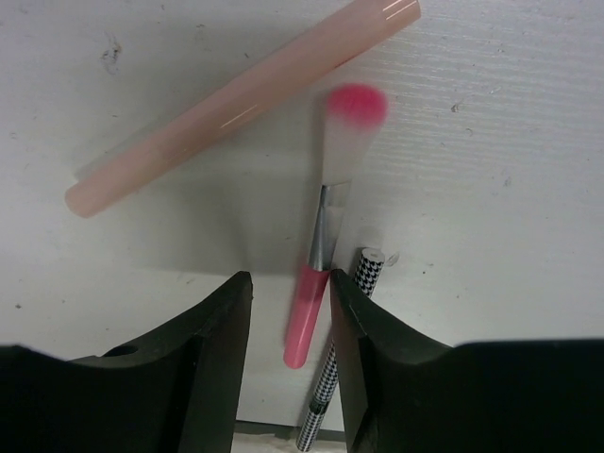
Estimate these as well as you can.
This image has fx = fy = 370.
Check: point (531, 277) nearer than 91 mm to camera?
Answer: no
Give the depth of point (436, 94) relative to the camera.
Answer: Around 115 mm.
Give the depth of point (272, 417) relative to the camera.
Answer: Its depth is about 203 mm.
